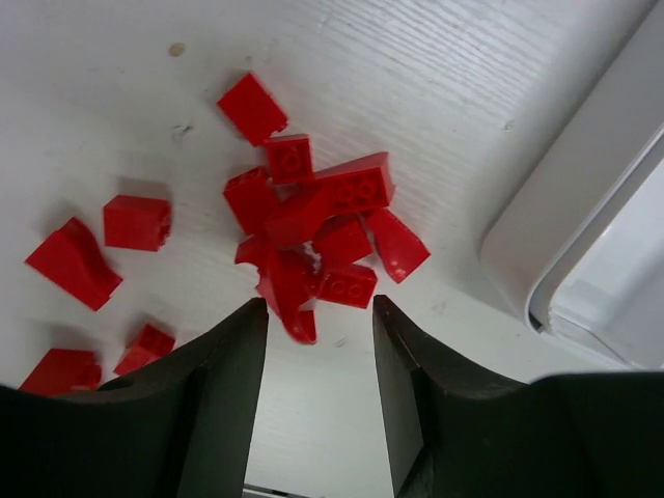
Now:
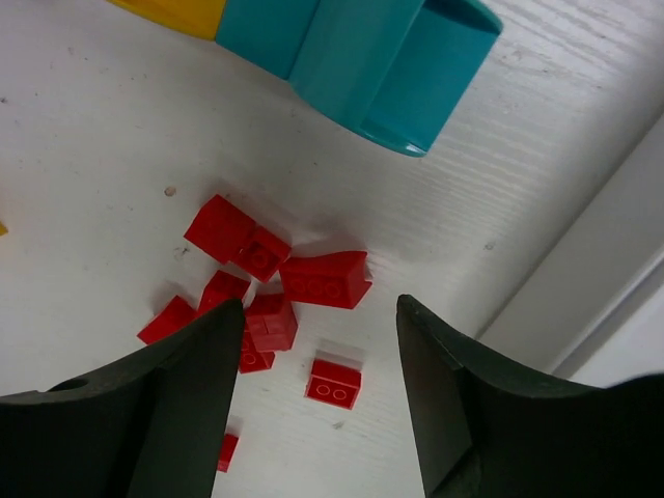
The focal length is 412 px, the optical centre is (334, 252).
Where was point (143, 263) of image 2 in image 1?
[132, 146]
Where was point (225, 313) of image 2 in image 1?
on the gripper
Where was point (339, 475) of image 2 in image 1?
[337, 403]
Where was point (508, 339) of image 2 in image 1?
[530, 212]
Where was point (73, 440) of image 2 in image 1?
on the gripper
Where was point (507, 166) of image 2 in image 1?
[532, 38]
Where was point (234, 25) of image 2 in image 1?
out of view
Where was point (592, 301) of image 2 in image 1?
[628, 144]
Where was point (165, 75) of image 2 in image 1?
out of view
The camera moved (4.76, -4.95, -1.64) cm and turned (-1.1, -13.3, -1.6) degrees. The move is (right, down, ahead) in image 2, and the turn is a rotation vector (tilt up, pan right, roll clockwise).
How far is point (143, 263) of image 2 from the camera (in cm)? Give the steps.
Same point in image 1: (132, 146)
Lens distortion: small
With the camera's turn undone = (132, 146) rotated by (1.1, 13.3, 1.6) degrees = (242, 142)
Parallax in y = 142 − 263 = -121 px
Pixels from centre = 142 − 252 = -110 px
Depth = (focal length × move down − pixels from centre × move ahead) / parallax = (412 × (-4.95) − (-110) × (-1.64)) / (-121) = (-2039.4 − 180.4) / (-121) = -2219.8 / (-121) = 18.3 cm
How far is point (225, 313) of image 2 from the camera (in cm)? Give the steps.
Same point in image 1: it moves with the camera, so can't triangulate
Estimated depth ≈ 12.5 cm
